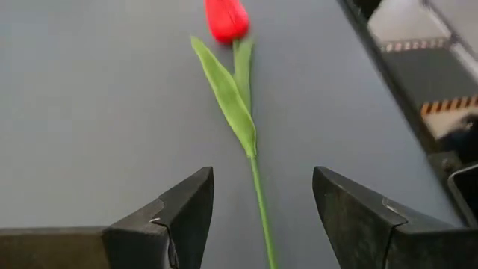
How far should the stem at [269, 246] move left/right, up/down and forward/back, in the camera's frame, to reach where the leaf at [221, 81] is?
Options: right by 3.2 centimetres, down by 10.5 centimetres, forward by 3.4 centimetres | left by 3.2 centimetres, down by 10.5 centimetres, forward by 3.4 centimetres | left by 3.2 centimetres, up by 10.5 centimetres, forward by 3.4 centimetres | right by 3.2 centimetres, up by 10.5 centimetres, forward by 3.4 centimetres
left by 3.2 centimetres, up by 10.5 centimetres, forward by 3.4 centimetres
Would the leaf turn out narrow enough for fingers spreading to 4.1 centimetres?
Options: Yes | No
Yes
